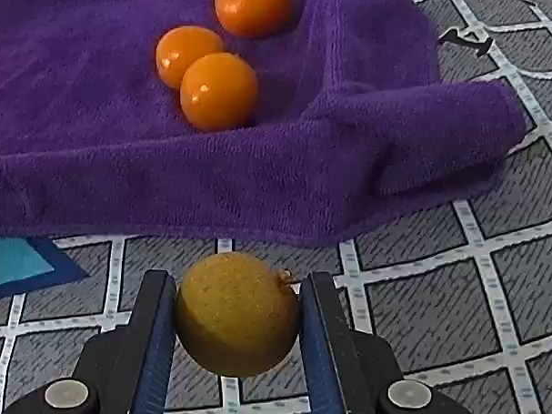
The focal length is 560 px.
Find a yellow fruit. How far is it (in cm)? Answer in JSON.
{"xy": [236, 325], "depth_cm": 10.1}
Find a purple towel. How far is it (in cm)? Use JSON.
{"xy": [82, 82], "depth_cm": 29.6}
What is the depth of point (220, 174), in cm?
19.0
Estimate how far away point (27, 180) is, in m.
0.21
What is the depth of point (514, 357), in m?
0.14
